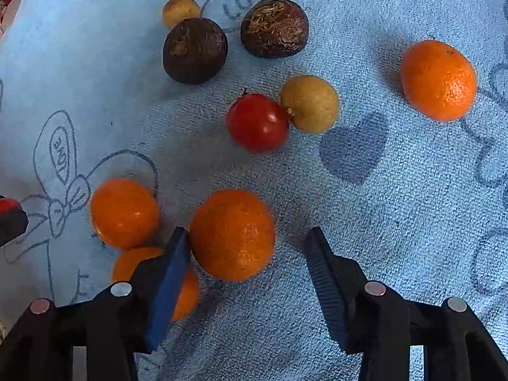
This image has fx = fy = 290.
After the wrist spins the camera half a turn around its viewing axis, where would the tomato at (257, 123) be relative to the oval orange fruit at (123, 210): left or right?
Left
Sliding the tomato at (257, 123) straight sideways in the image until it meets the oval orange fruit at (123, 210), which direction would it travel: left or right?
Left
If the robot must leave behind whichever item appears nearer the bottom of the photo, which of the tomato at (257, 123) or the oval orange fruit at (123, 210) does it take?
The tomato
